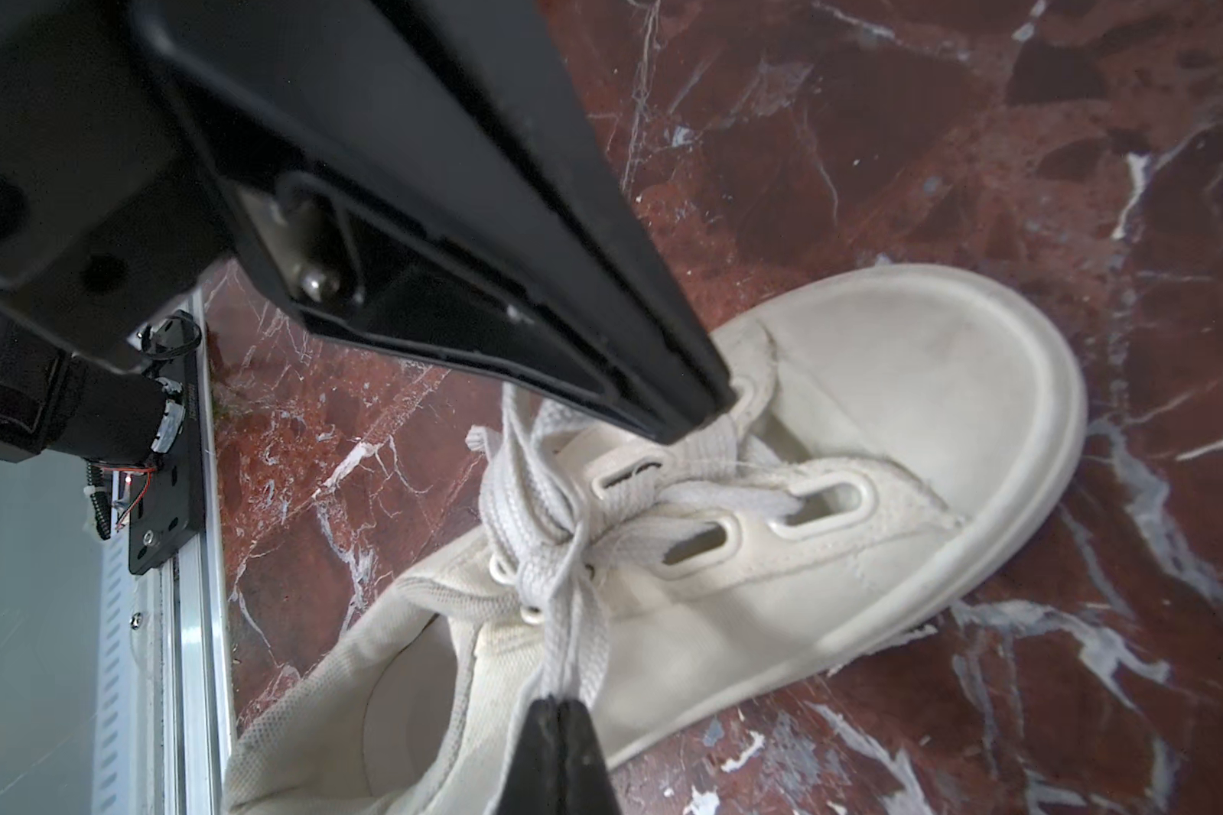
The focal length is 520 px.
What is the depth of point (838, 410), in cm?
12.8
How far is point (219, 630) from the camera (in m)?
0.303
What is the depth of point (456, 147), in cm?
6.2
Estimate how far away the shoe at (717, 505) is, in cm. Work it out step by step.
True size ≈ 22.8 cm
Endpoints: (233, 753), (1058, 332)
Size in pixels = √((1058 − 233)² + (753 − 332)²) = 926 px
Depth = focal length × true size / size in pixels = 520 × 22.8 / 926 = 12.8 cm
